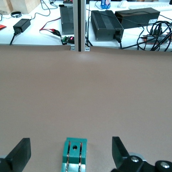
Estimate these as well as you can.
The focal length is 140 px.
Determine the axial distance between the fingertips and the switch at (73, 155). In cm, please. About 6.7 cm.
